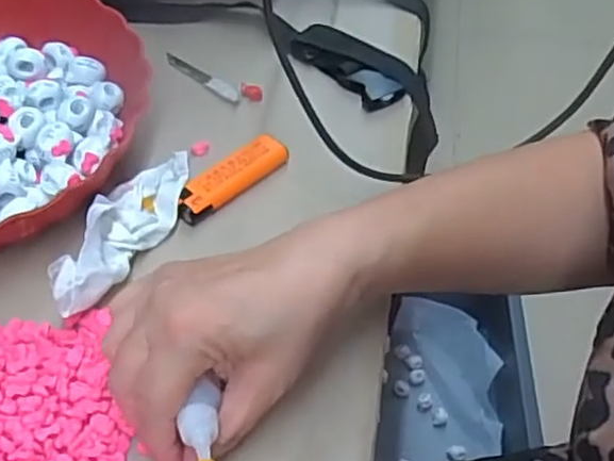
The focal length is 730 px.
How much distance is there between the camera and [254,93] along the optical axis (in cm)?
50.3

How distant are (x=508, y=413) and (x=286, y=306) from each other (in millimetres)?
901

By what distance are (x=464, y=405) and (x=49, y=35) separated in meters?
0.88

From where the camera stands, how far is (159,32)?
56.4cm

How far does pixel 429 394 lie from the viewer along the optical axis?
3.846 feet

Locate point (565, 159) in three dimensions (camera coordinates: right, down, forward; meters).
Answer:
(0.135, -0.037, 0.392)

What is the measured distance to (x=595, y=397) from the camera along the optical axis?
289 millimetres

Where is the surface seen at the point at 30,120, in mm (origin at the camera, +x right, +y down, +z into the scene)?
(-170, -67, 435)

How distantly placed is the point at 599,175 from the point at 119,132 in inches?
11.20

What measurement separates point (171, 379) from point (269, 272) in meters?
0.06

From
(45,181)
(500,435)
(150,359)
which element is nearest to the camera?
(150,359)

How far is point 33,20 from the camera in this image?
50.7 centimetres

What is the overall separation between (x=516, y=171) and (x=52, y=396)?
0.26 m

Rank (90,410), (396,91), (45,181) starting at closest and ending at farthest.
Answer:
(90,410) < (45,181) < (396,91)

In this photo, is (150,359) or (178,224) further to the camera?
(178,224)

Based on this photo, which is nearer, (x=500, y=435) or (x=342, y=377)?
(x=342, y=377)

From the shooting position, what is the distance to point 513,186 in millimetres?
376

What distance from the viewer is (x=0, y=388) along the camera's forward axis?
0.34 m

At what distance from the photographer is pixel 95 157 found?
0.43 metres

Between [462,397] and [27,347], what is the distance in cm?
90.3

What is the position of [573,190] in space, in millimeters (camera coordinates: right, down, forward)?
(136, -21, 384)

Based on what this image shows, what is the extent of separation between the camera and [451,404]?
3.810ft

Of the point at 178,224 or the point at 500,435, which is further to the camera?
the point at 500,435
